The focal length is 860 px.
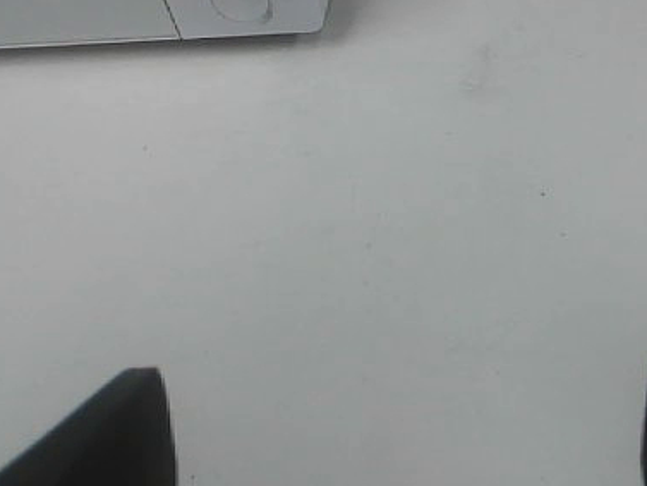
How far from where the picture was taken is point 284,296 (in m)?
0.417

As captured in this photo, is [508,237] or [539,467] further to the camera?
[508,237]

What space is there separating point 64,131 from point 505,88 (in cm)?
25.6

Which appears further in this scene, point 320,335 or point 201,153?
point 201,153

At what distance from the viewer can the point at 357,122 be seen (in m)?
0.477

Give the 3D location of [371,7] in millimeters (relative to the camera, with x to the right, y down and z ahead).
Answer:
(30, -149, 536)

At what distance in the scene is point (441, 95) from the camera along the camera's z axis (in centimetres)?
48.0

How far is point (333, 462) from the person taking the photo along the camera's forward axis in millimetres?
364

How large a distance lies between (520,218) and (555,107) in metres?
0.080

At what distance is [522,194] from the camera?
428mm

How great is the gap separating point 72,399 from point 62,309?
0.166ft

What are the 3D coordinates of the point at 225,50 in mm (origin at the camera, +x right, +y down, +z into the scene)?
(-60, -119, 533)

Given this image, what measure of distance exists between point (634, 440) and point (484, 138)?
7.05 inches

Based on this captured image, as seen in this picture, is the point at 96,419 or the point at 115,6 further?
the point at 115,6

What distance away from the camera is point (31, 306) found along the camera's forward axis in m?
0.439

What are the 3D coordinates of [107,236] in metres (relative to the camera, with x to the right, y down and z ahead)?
(-0.112, -0.004, 0.458)

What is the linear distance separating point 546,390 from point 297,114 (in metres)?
0.216

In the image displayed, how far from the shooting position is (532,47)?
49.1 cm

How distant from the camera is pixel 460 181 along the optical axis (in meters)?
0.440

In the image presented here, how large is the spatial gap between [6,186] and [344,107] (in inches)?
7.56

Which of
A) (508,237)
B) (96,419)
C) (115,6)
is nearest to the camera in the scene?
(96,419)

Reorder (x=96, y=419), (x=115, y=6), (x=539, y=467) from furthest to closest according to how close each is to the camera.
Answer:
(x=115, y=6), (x=539, y=467), (x=96, y=419)

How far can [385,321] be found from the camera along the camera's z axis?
0.399 metres
